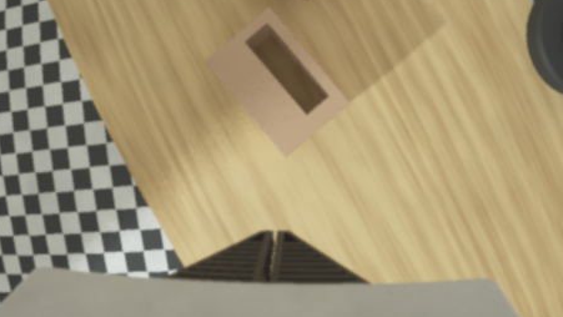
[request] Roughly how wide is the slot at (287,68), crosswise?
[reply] 1.8 cm
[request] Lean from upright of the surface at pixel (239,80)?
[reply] 90 degrees
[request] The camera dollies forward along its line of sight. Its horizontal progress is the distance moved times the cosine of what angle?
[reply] 84 degrees
